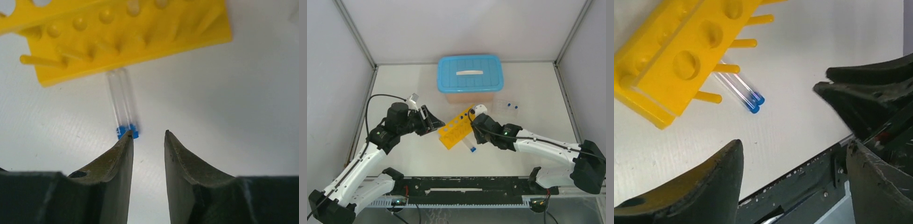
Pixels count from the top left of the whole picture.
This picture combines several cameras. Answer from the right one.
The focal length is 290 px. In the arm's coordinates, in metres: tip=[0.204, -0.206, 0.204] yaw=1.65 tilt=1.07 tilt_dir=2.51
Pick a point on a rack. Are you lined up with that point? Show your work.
Rack: at (704, 56)
Going straight down, the gripper lands at: (645, 111)
Gap right in the picture ~ 0.018 m
Gap up in the picture ~ 0.049 m
Picture right, in the arm's axes = (cos(yaw), sin(yaw)) = (cos(1.65), sin(1.65)) = (-0.079, 0.997)
Picture up, in the arm's axes = (-sin(yaw), cos(yaw)) = (-0.997, -0.079)
Move = gap right * picture right + gap up * picture up = 0.018 * (-0.079, 0.997) + 0.049 * (-0.997, -0.079) = (-0.050, 0.014) m
Target = tip + move = (0.204, -0.206) + (-0.050, 0.014) = (0.154, -0.192) m
Distance to move = sqrt((-0.050)**2 + 0.014**2) = 0.052 m
Lined up (within 0.02 m)? 0.052 >= 0.02, so no
